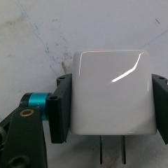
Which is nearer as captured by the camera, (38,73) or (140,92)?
(140,92)

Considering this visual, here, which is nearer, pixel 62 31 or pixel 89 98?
pixel 89 98

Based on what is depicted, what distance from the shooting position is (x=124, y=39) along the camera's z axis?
0.121 m

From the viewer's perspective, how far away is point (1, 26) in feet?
0.445

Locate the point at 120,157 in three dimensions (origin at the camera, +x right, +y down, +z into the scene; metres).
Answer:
(0.024, 0.048, 0.098)

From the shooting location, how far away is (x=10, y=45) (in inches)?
5.09

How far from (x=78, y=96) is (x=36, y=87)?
52mm

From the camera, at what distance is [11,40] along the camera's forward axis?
0.131m

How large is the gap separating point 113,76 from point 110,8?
0.083m

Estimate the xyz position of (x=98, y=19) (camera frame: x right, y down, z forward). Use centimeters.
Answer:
(1.2, -5.5, 12.9)

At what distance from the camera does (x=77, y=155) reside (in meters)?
0.101

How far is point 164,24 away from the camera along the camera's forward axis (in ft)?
0.399

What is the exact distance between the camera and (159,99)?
7.1 cm

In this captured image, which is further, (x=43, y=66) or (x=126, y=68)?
(x=43, y=66)

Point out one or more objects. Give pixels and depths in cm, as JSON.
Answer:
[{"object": "glossy white plug adapter", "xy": [110, 96], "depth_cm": 7.5}]

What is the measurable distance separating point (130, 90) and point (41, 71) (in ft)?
0.239

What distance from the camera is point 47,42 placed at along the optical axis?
5.00 inches

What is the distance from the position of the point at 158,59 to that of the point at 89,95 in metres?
0.071
